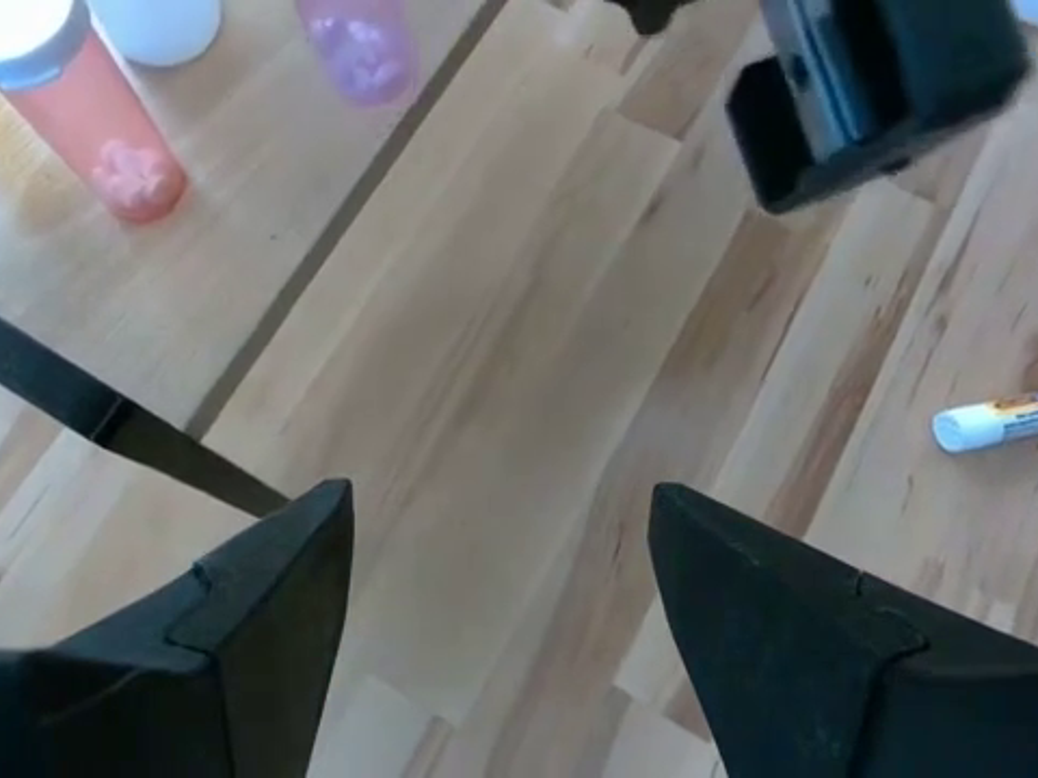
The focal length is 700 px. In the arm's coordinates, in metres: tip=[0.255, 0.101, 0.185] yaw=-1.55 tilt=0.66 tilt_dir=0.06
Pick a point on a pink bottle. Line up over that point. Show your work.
Pink bottle: at (27, 44)
Where the gripper would land: (493, 584)
Error right in the image: about -0.087 m
Error up in the image: about 0.087 m
Image right, in the arm's axes = (cos(yaw), sin(yaw)) = (cos(-1.55), sin(-1.55)) = (0.021, -1.000)
Image up, in the arm's axes = (-sin(yaw), cos(yaw)) = (1.000, 0.021)
Move = error right * image right + error up * image up = -0.087 * (0.021, -1.000) + 0.087 * (1.000, 0.021) = (0.085, 0.089) m
Target = tip + move = (0.255, 0.101) + (0.085, 0.089) = (0.340, 0.190) m
Length of the move = sqrt(0.085^2 + 0.089^2) = 0.123 m
Lined up already (within 0.02 m)? 0.123 >= 0.02, so no
